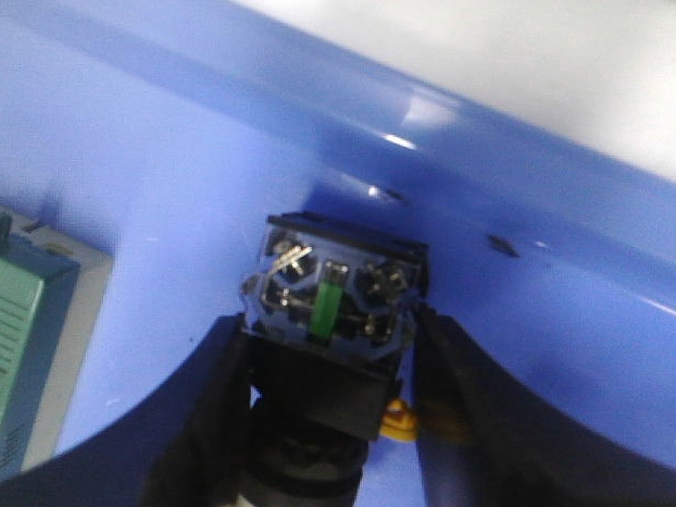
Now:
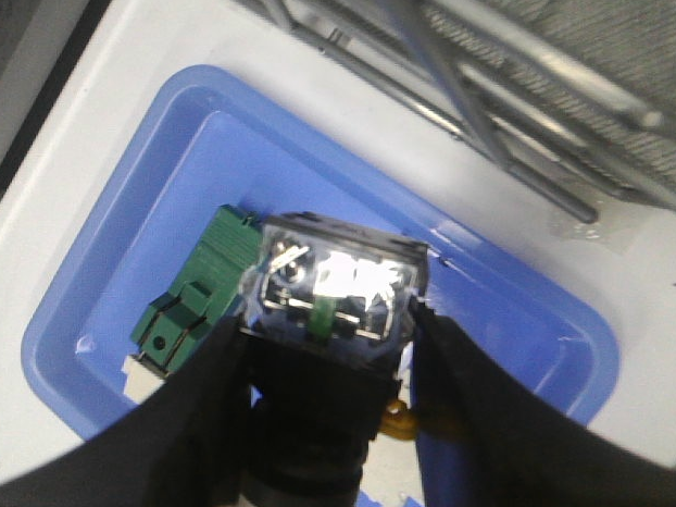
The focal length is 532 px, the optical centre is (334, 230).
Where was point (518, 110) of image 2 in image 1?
out of view
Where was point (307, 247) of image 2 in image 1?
moved
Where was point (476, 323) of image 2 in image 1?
[583, 348]
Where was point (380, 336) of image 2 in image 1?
moved
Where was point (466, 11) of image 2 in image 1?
out of view
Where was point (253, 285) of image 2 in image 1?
moved
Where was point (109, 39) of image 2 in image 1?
out of view
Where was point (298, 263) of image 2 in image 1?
moved
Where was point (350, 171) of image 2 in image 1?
[213, 26]
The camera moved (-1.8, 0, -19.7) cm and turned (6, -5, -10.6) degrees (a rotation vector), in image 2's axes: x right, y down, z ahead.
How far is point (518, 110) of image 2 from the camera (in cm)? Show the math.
In image 1: out of view, so can't triangulate
Depth ≈ 20.3 cm
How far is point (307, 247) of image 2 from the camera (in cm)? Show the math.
In image 1: it moved, so can't triangulate
Depth ≈ 11.3 cm
